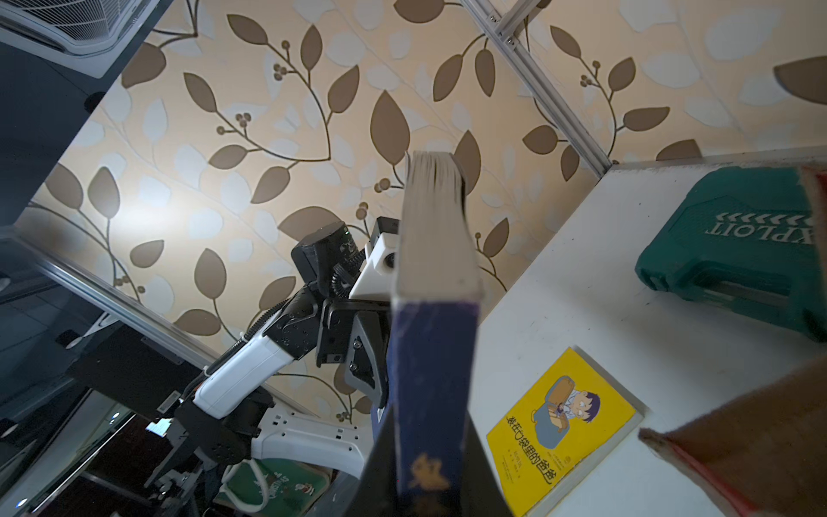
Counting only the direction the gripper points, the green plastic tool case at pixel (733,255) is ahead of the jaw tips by 24.5 cm.
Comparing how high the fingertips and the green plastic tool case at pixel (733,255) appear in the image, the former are lower.
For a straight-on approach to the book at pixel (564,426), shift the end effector 20.4 cm to the right and 30.5 cm down.
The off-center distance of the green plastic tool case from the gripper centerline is 36.8 cm to the right.
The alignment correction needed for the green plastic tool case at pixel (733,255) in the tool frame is 36.8 cm to the right and 6.7 cm down.
